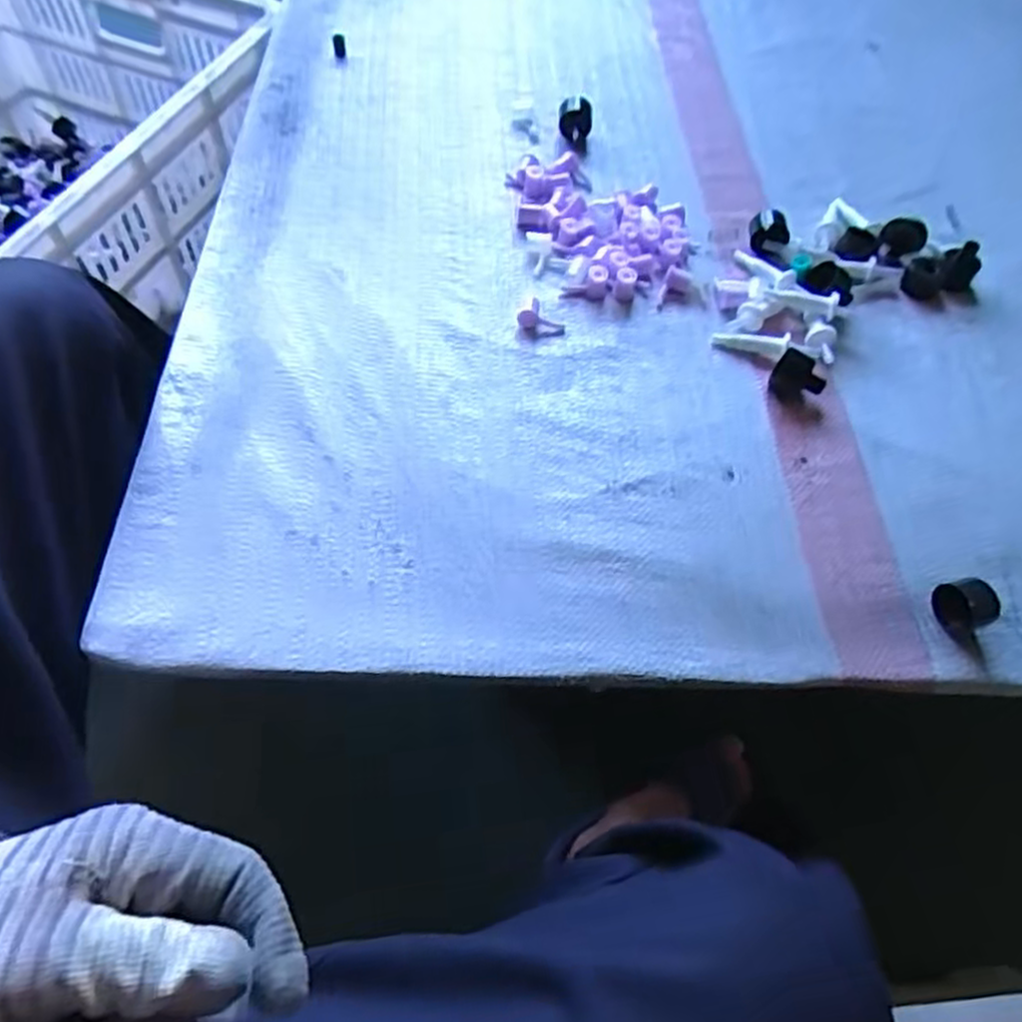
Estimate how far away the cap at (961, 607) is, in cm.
45.2
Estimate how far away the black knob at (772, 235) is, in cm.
61.1
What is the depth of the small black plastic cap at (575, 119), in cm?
67.3
